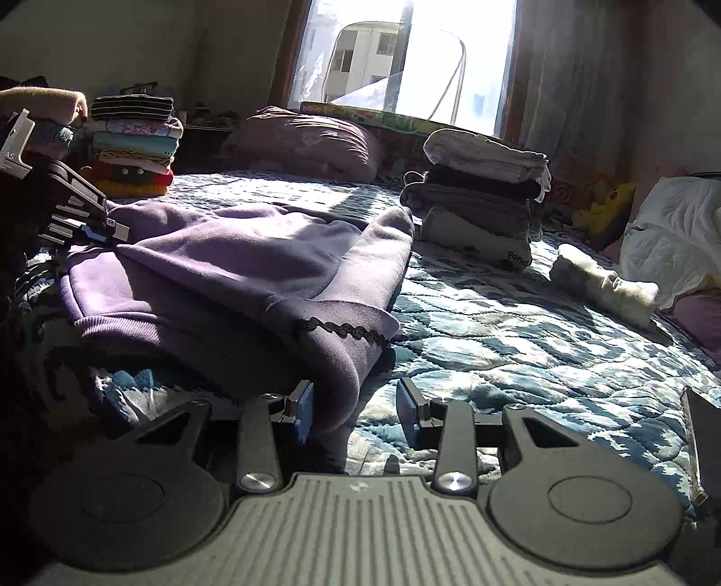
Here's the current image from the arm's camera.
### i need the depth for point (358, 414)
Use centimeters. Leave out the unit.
17.1

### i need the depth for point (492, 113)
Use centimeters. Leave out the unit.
163.2

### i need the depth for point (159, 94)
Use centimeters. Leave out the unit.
159.9

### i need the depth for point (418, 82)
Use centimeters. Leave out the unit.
161.8

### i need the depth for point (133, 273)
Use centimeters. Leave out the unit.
23.6

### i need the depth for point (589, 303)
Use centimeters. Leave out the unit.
44.8

